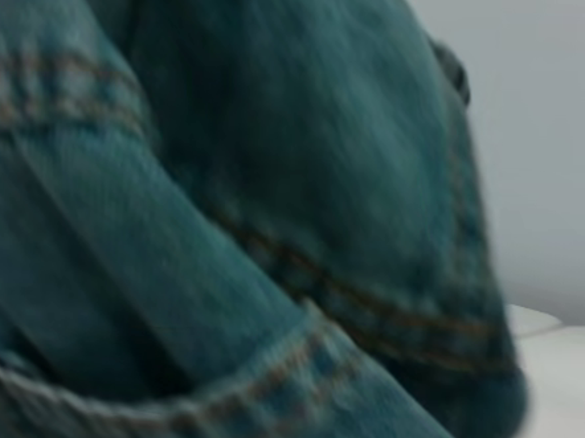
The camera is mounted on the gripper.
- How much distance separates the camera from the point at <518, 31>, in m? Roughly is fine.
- It's 0.81 meters away.
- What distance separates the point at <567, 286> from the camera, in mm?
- 773 millimeters from the camera.
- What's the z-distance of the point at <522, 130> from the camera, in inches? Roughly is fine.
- The point at <522, 130> sits about 32 inches away.
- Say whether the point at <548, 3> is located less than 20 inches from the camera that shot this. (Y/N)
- N
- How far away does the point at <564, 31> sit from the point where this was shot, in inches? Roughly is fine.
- 30 inches.
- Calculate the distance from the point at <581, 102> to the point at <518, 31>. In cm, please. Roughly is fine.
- About 10 centimeters.
